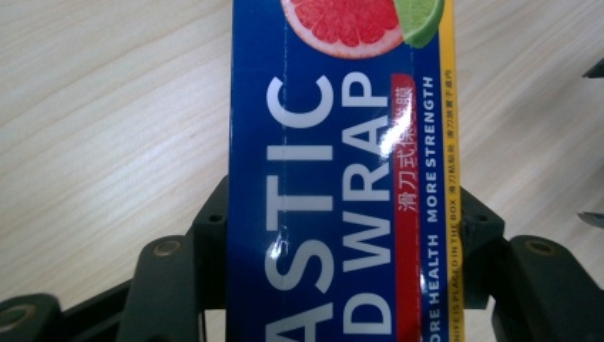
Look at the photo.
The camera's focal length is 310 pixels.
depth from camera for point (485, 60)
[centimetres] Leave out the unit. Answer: 23.2
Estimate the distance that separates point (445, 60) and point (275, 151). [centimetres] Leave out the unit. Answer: 4.5
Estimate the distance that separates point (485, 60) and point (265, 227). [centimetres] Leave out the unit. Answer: 23.9
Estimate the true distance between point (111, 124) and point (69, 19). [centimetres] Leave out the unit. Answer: 6.1
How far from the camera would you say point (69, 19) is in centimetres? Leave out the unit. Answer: 16.8
